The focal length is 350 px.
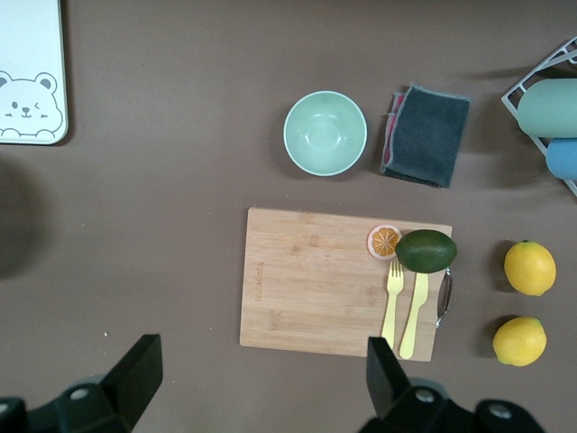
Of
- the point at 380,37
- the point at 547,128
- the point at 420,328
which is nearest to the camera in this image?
the point at 547,128

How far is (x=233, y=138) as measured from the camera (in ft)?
1.840

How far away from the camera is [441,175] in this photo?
539 mm

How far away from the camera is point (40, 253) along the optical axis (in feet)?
1.954

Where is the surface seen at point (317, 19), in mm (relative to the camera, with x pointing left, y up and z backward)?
(-42, 305, -532)

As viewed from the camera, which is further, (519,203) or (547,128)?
(519,203)

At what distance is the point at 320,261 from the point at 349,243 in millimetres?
55

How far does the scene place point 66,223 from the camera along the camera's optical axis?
58.7cm

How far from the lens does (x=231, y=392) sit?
24.59 inches

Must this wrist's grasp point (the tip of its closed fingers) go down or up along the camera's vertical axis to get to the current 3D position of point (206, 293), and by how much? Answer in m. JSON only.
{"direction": "down", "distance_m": 0.070}

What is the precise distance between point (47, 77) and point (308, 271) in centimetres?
52.2

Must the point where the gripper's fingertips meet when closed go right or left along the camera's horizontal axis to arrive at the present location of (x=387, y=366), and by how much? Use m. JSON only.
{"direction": "right", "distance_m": 0.045}

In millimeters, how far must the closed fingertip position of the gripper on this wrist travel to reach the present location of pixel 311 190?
421

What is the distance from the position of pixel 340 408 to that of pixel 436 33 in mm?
646

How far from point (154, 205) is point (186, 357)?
275 mm

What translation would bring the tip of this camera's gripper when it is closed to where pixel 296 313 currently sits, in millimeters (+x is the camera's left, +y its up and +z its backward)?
(-20, -100, -422)

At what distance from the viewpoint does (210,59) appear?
1.786 ft

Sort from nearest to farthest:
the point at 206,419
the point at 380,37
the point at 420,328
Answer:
the point at 380,37 → the point at 420,328 → the point at 206,419

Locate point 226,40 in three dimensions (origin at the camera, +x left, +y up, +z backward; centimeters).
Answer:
(9.9, 27.7, -54.0)

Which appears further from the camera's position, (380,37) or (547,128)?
(380,37)

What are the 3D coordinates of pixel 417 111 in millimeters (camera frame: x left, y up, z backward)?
(-194, 163, -530)

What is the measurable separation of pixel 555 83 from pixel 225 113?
1.534 ft

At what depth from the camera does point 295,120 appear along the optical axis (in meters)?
0.519

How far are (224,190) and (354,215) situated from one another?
0.218 meters

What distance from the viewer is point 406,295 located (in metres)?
0.574

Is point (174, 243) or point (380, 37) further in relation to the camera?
point (174, 243)

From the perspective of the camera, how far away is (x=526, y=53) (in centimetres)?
53.1
